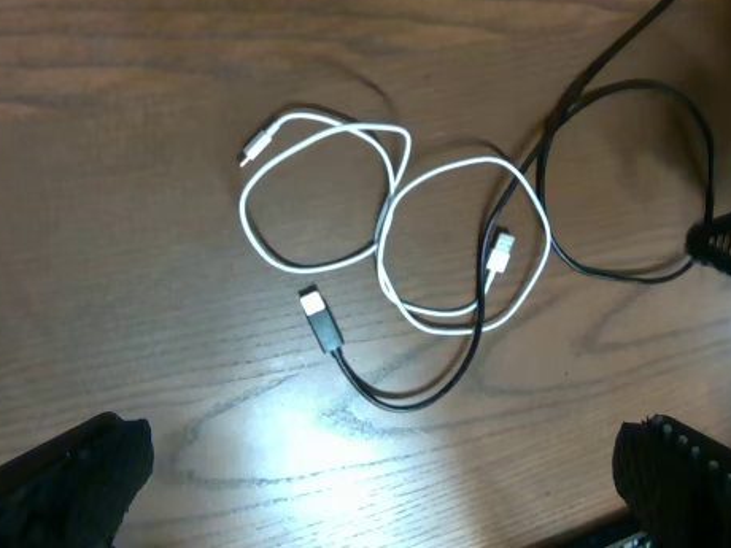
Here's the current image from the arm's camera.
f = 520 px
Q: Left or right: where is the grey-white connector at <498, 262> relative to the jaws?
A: right
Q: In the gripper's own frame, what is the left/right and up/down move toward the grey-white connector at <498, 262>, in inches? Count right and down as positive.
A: (3.0, 3.2)
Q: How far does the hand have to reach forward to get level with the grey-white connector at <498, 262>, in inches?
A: 9.5
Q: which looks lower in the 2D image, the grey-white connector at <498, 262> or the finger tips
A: the finger tips
